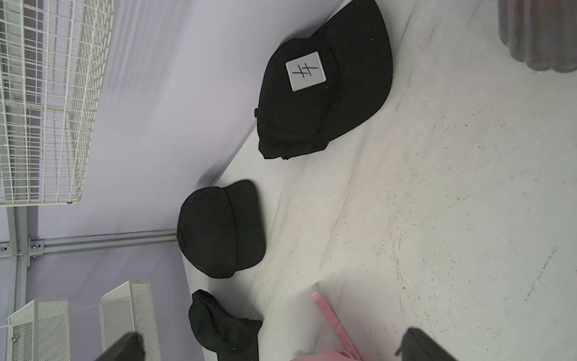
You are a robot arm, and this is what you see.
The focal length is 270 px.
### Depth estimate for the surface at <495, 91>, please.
Approximately 299 millimeters.

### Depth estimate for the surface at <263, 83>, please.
Approximately 446 millimeters.

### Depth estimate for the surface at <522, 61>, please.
Approximately 279 millimeters.

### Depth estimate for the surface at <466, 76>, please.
Approximately 318 millimeters.

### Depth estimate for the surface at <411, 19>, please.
Approximately 365 millimeters.

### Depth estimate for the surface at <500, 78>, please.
Approximately 297 millimeters.

